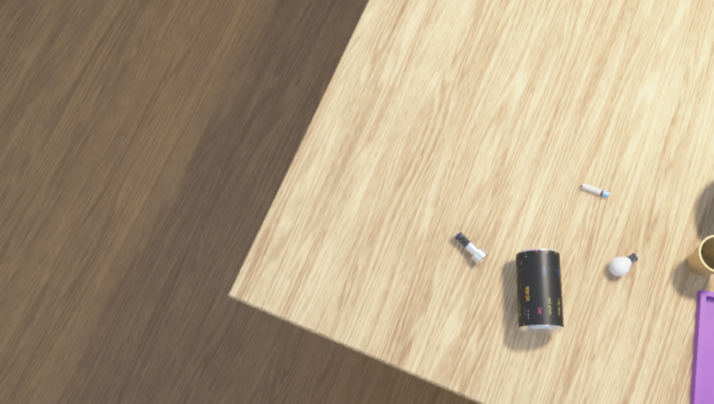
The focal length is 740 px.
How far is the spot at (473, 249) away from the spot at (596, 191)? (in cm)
about 23 cm
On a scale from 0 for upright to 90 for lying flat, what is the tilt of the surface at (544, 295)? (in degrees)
about 90°
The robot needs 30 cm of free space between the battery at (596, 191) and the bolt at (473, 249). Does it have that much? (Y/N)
N
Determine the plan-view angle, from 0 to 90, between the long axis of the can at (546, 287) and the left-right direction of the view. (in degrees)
about 89°
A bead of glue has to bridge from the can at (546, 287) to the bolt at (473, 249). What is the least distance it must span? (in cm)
about 4 cm
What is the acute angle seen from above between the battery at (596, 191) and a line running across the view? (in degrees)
about 22°
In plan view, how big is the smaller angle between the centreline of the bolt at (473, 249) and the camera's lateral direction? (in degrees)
about 46°
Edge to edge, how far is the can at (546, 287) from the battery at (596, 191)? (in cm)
about 13 cm
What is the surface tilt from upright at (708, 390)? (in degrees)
about 90°
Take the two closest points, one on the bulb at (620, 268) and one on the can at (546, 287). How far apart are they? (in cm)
about 8 cm
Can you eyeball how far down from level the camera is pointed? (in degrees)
about 73°
